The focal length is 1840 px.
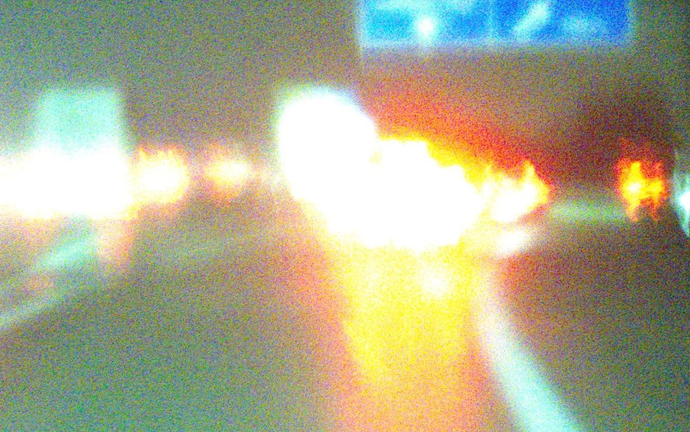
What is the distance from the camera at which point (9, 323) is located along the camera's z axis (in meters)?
17.8

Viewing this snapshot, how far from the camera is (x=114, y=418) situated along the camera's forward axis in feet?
37.2

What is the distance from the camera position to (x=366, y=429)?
35.7 ft

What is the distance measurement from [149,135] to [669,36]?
15731 mm

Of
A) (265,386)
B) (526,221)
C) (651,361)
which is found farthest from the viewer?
(526,221)

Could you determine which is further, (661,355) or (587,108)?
(587,108)

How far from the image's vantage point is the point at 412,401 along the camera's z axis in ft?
41.0

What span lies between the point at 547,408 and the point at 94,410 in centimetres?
296

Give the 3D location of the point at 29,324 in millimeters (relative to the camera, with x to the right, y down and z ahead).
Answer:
(-3179, 1081, 18468)

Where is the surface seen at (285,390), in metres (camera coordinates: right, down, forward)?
(-0.42, 1.22, 12.89)

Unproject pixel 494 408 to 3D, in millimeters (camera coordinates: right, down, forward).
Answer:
(974, 1238, 11989)

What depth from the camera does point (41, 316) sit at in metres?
19.2

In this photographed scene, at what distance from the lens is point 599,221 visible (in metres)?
55.2

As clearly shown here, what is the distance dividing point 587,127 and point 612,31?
2916 millimetres

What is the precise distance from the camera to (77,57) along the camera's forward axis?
179 ft

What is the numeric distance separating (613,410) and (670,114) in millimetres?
43642

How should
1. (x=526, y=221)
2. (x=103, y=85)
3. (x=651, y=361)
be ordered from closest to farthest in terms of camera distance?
(x=651, y=361) → (x=103, y=85) → (x=526, y=221)

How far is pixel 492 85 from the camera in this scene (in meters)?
55.1

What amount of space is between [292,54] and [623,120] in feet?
33.0

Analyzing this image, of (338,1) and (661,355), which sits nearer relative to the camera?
(661,355)

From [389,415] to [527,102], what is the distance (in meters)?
44.3

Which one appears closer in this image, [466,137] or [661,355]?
[661,355]

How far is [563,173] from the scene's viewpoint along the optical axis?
54972 millimetres
